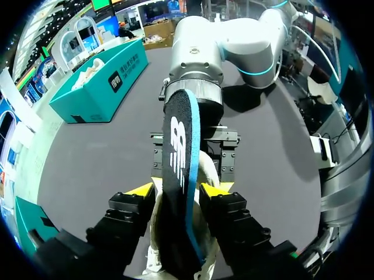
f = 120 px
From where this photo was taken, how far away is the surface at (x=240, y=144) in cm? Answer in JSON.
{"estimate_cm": 24.5}

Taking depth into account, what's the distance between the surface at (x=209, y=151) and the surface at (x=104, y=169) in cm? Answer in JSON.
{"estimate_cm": 24.3}

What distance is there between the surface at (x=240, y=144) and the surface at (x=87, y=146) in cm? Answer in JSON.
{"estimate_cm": 40.3}

